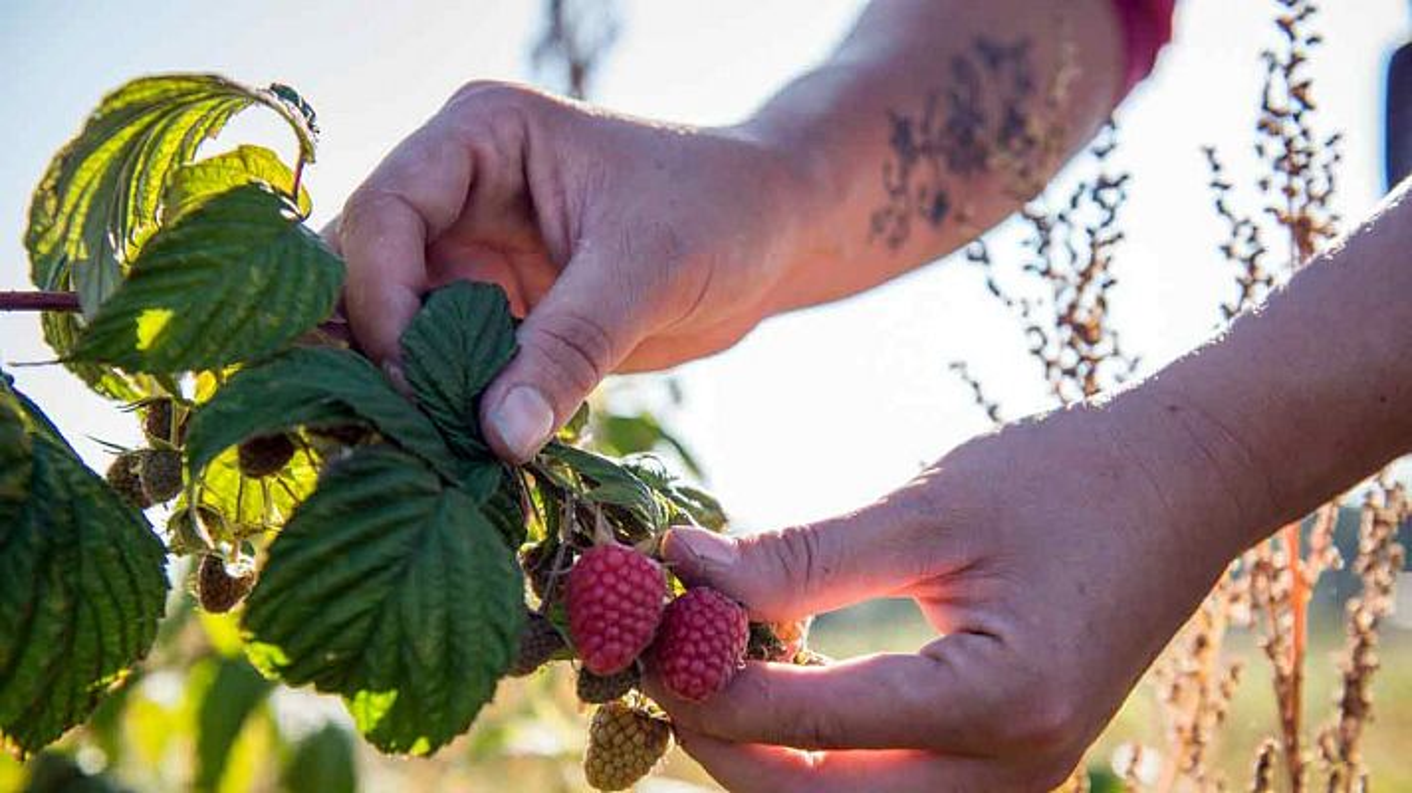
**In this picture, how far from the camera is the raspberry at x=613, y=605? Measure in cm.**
Its depth is about 43.1 centimetres.

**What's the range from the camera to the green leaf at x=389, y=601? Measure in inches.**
The green leaf at x=389, y=601 sits about 16.1 inches away.

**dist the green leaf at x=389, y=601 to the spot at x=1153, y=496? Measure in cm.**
Approximately 20.1 centimetres.

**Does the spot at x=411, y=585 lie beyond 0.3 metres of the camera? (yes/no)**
Yes

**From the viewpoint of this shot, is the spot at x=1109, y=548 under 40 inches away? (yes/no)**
Yes

